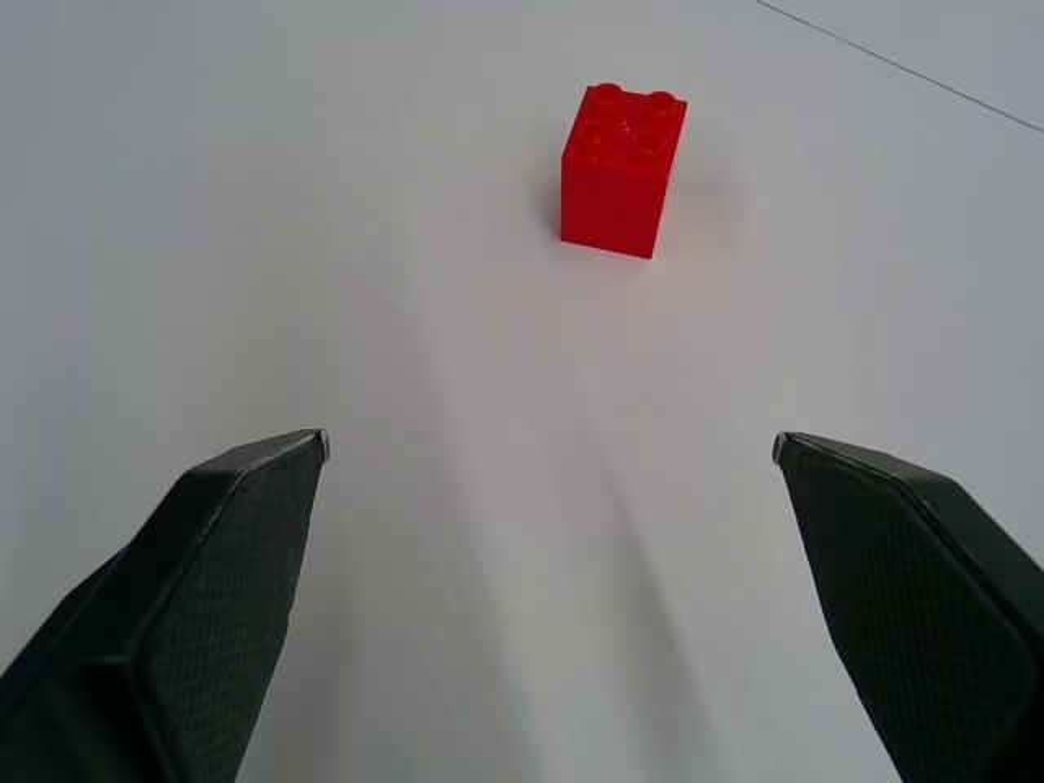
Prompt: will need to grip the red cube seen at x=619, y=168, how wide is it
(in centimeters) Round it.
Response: ~3 cm

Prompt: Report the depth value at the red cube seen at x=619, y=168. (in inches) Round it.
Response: ~7 in

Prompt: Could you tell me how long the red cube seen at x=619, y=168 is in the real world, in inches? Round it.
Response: ~2 in

